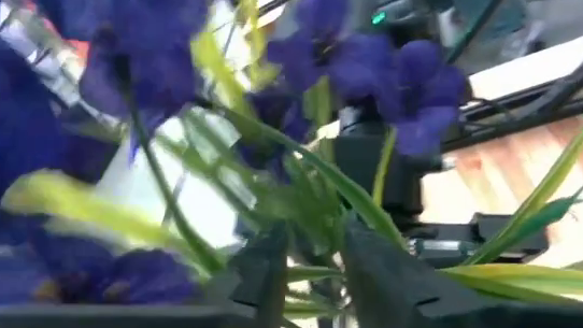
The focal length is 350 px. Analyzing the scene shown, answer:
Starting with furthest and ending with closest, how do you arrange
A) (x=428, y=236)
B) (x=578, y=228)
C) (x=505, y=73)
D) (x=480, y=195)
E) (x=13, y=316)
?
(x=505, y=73)
(x=480, y=195)
(x=578, y=228)
(x=428, y=236)
(x=13, y=316)

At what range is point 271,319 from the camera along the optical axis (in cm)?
7.1

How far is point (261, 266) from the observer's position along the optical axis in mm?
71

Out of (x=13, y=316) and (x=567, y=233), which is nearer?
(x=13, y=316)

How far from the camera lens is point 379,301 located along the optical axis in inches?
2.99

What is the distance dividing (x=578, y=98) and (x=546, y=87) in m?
0.05

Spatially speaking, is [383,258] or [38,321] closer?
[38,321]

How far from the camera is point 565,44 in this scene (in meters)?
0.64

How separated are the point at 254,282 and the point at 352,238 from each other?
38 mm

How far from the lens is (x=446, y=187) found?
0.56 m

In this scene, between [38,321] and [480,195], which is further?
[480,195]

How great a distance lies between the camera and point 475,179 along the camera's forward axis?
543 mm

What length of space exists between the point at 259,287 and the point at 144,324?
0.100ft

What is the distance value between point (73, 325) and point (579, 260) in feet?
1.73

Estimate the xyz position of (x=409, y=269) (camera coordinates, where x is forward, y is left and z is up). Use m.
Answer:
(0.071, -0.024, -0.022)

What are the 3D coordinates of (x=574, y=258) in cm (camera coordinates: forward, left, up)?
(41.2, -33.9, -11.3)

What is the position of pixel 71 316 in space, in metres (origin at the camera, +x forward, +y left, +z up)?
(0.034, 0.022, -0.015)

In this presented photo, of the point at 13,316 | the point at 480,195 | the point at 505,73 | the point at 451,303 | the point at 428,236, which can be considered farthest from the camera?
the point at 505,73

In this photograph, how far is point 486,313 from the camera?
0.04 metres

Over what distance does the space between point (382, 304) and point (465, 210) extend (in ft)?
1.66

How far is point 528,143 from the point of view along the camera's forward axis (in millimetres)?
543

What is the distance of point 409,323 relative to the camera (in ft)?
0.20
